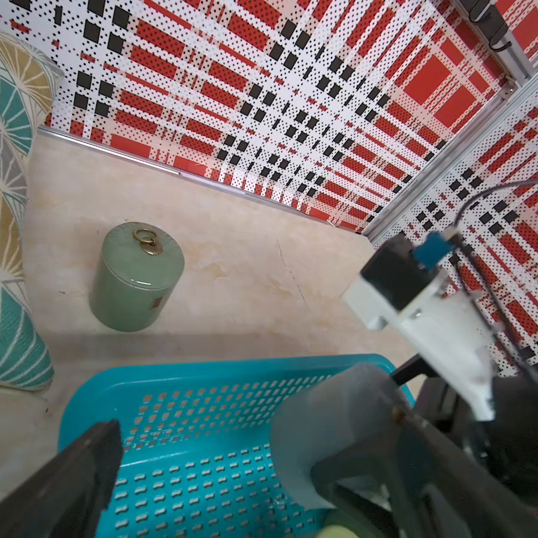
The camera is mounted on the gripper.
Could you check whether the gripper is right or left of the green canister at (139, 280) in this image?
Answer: right
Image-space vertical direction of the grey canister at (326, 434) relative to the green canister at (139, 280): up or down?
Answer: down
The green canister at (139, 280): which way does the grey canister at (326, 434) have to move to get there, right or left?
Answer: left
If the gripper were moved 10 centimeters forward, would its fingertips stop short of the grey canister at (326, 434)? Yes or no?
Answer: no
